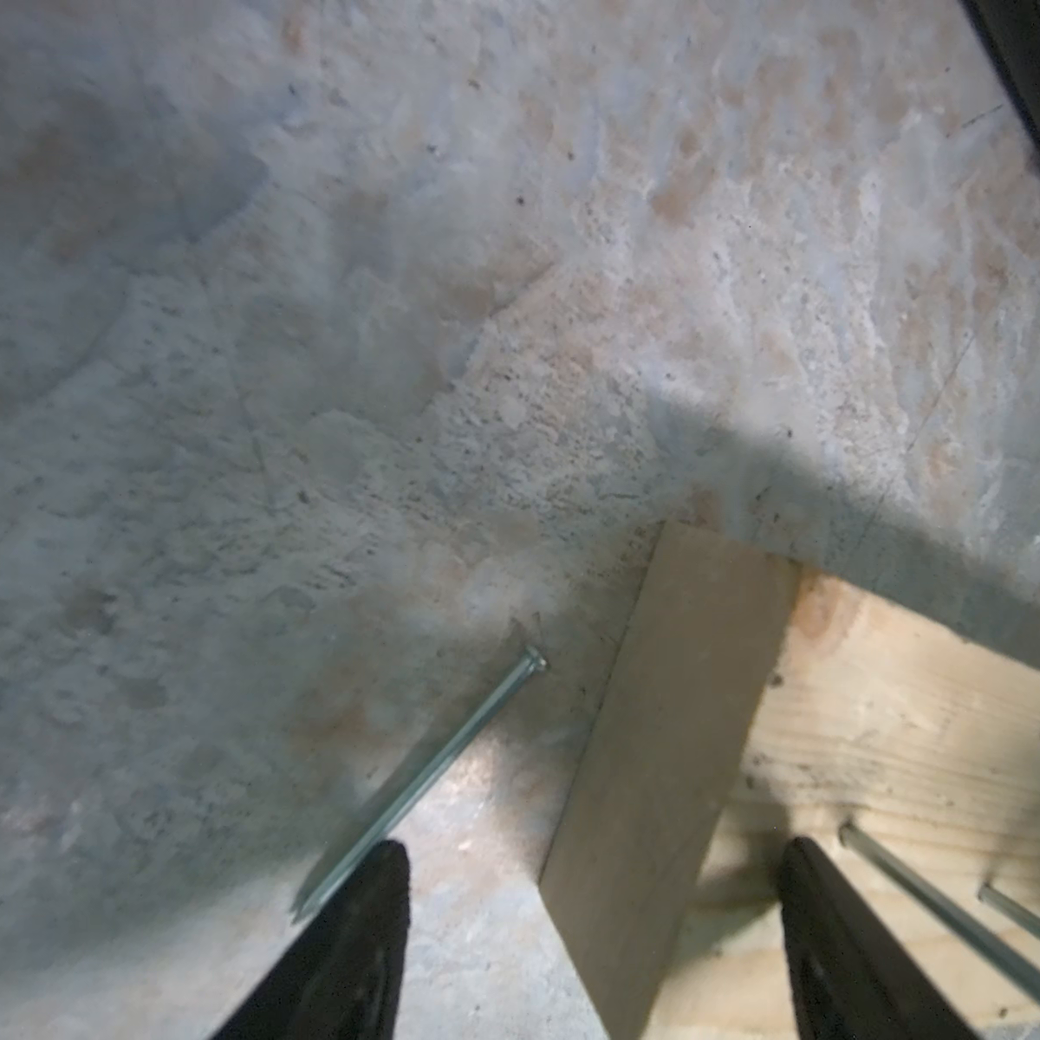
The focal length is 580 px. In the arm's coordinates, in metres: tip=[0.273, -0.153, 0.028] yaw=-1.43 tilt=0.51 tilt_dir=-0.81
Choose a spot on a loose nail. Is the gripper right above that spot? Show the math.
Loose nail: at (429, 774)
Where the gripper would land: (544, 782)
Offset right in the picture ≈ -0.021 m
Offset up in the picture ≈ 0.007 m
Picture right, in the arm's axes = (cos(yaw), sin(yaw)) = (cos(-1.43), sin(-1.43)) = (0.140, -0.990)
Picture up, in the arm's axes = (-sin(yaw), cos(yaw)) = (0.990, 0.140)
Move = offset right × picture right + offset up × picture up = -0.021 × (0.140, -0.990) + 0.007 × (0.990, 0.140) = (0.004, 0.022) m
New position = tip + move = (0.273, -0.153) + (0.004, 0.022) = (0.277, -0.131) m
Length of the move = √(0.004² + 0.022²) = 0.022 m
Lined up (within 0.02 m)? 0.022 ≥ 0.02, so no
